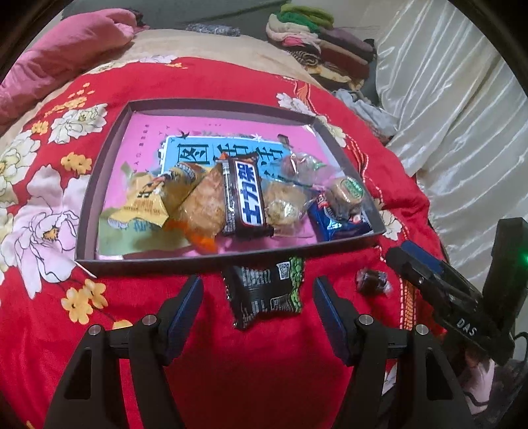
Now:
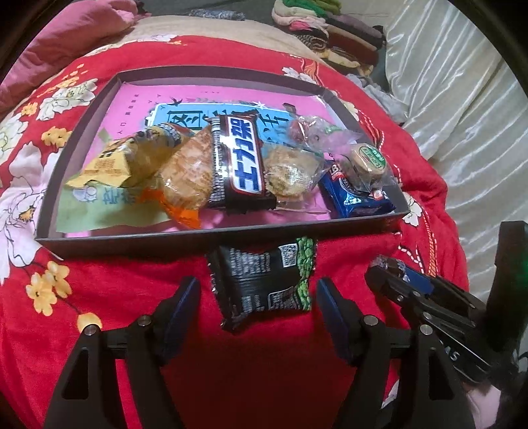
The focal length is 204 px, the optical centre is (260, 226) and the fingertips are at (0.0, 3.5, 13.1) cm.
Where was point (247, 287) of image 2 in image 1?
[255, 294]
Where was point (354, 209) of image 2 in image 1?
[335, 233]
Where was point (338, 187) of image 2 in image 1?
[323, 214]
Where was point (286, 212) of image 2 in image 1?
[281, 237]
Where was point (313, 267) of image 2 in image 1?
[302, 279]
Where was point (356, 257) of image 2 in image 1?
[338, 270]
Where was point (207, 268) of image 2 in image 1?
[223, 281]
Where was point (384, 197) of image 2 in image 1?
[362, 221]
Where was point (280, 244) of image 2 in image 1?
[277, 262]
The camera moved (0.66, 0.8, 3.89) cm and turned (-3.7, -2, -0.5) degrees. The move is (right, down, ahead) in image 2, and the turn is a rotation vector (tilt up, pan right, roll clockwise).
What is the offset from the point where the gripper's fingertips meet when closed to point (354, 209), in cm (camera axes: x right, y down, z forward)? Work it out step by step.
Same point in image 1: (335, 233)
Lens distortion: small
Without the rotation = (335, 233) rotated by (3.7, 2, 0.5) degrees = (343, 221)
Parallax in y = 221 - 209 = 12 px
Pixels from centre = 221 - 226 = -5 px
Depth = (focal length * move down - pixels from centre * move ahead) / parallax = (204 * 0.8 - (-5) * 3.89) / 12 = (163.2 - (-19.45)) / 12 = 182.65 / 12 = 15.2 cm
Right of the camera ~ 7.6 cm
Down from the camera ~ -1.3 cm
Offset = (right, down, depth) - fingertips = (7.6, -1.3, 15.2) - (0.0, 3.5, 13.1) = (7.6, -4.8, 2.1) cm
Is that point where the fingertips would close? no
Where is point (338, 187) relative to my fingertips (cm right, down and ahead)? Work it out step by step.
Same point in image 1: (323, 214)
Lens distortion: too large to triangulate
Depth by eye ~ 15.5 cm
Right of the camera ~ 6.4 cm
Down from the camera ~ -3.1 cm
Offset = (right, down, depth) - fingertips = (6.4, -3.1, 15.5) - (0.0, 3.5, 13.1) = (6.4, -6.6, 2.4) cm
Is that point where the fingertips would close? no
